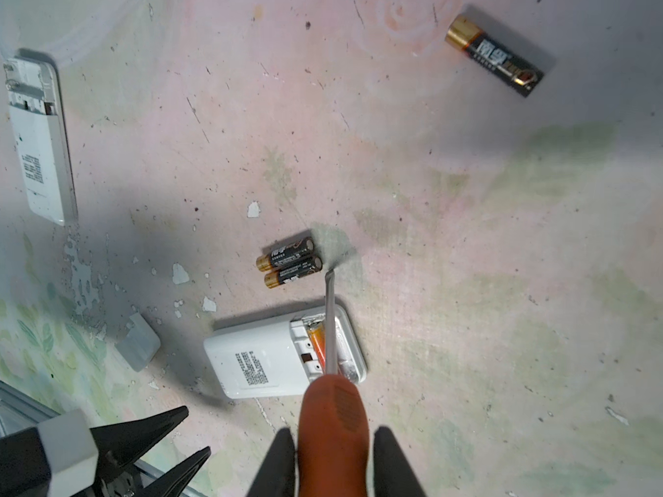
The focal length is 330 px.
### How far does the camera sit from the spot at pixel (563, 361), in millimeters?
169 millimeters

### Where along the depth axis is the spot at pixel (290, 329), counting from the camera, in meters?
0.223 meters

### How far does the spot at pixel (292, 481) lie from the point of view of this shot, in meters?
0.077 meters

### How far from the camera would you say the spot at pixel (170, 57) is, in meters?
0.223 meters

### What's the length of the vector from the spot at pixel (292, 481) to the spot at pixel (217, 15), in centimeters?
22.6 centimeters

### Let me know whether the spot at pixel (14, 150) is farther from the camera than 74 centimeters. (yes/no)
No

